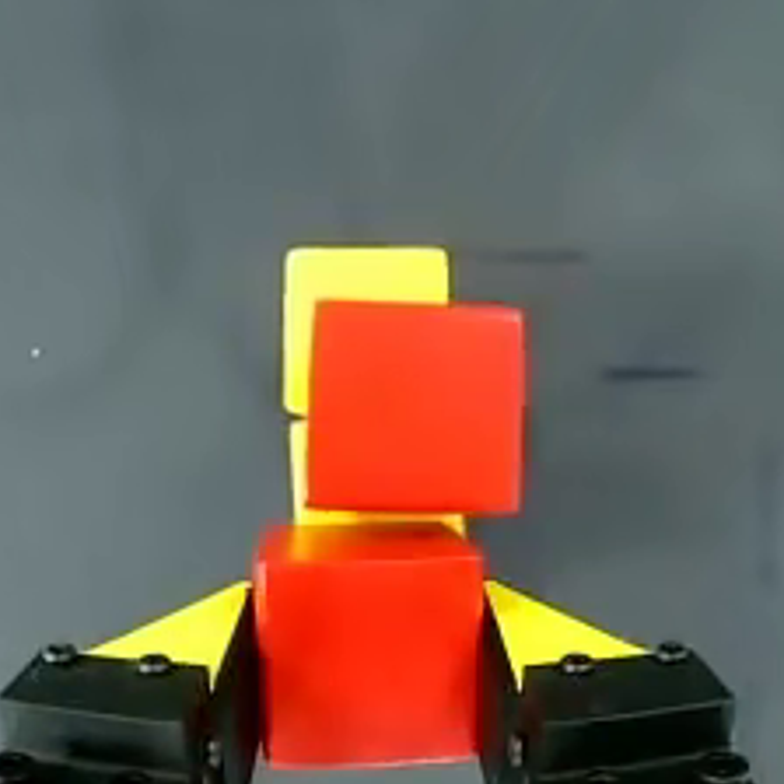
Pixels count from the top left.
Of the red cube at [414, 383] and the yellow cube at [320, 271], the one sitting further away is the yellow cube.
The width across the red cube at [414, 383] works out to 30 millimeters.
